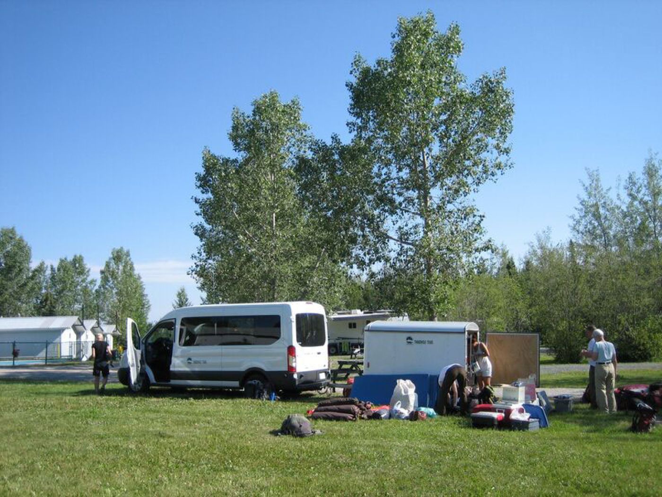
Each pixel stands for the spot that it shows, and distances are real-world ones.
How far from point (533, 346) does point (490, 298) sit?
57.0 feet

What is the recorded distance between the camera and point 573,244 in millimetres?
34656

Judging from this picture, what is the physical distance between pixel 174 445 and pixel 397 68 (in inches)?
716

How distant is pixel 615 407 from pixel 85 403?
11.4 meters

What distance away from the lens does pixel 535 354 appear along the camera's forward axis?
60.0ft

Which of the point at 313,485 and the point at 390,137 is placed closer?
the point at 313,485

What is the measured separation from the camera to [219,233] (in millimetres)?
35688

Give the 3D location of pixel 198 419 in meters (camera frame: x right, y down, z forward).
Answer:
(-2.44, 3.13, 12.09)

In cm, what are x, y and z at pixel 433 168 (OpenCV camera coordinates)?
(384, -301, 2469)

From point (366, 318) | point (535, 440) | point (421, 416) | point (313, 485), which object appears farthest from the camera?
point (366, 318)

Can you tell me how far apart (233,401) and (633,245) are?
3403cm

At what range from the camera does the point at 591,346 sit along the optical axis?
1360cm

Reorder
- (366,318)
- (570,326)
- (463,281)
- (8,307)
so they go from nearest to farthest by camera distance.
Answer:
(463,281)
(570,326)
(366,318)
(8,307)

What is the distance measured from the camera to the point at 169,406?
14016 mm

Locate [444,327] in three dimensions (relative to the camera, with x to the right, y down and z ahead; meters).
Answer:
(2.70, 1.87, 15.65)

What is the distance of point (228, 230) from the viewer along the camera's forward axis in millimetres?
34344

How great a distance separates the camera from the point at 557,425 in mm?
11359

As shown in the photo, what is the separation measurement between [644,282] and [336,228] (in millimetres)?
16644

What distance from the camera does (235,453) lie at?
885 centimetres

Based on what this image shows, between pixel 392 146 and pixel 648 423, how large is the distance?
16027mm

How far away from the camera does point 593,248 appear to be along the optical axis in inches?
1344

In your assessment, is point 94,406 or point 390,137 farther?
point 390,137
